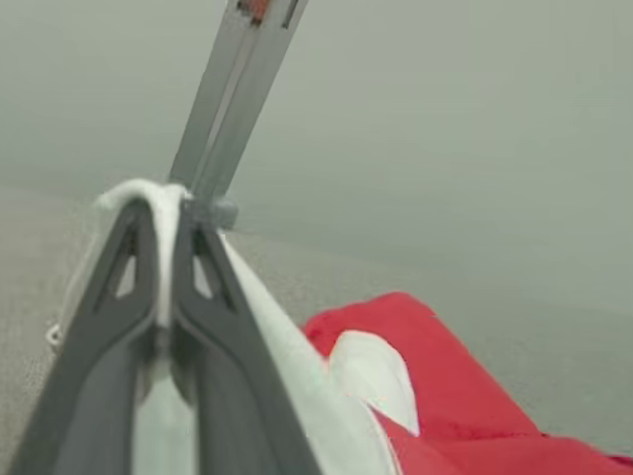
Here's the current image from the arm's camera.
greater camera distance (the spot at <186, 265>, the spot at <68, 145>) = spot at <68, 145>
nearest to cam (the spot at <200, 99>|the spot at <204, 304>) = spot at <204, 304>
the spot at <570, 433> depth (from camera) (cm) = 43.3
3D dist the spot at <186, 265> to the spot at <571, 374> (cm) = 47.1
